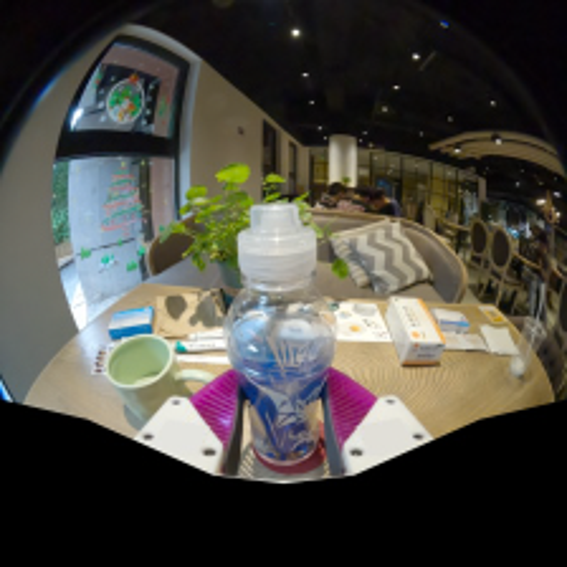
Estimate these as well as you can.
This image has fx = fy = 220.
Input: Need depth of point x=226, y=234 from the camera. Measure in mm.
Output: 387
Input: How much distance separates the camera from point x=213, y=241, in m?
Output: 0.391
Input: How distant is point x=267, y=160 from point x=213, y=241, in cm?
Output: 383.6
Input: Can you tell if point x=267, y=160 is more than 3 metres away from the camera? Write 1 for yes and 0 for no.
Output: 1
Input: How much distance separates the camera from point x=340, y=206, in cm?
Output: 191.8
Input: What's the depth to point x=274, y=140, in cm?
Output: 374.5
